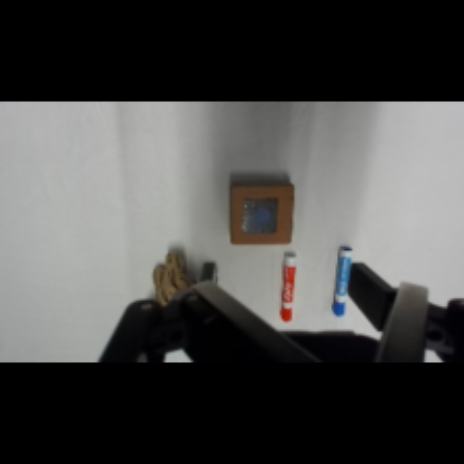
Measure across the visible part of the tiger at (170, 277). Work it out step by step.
Physical size ~ 7.7 cm
Edge pixels: (154, 294), (186, 262)
Size in the image = sqrt((186 - 154)**2 + (294 - 262)**2) = 45 px
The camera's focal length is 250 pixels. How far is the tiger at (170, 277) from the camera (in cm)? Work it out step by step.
Distance from the camera = focal length * physical size / size in the image = 250 * 7.7 / 45 = 42.8 cm
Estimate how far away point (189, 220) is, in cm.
39.9
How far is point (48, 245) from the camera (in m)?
0.404
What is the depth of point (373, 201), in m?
0.397
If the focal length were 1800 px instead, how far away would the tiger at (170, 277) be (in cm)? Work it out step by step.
Distance from the camera = focal length * physical size / size in the image = 1800 * 7.7 / 45 = 308.0 cm
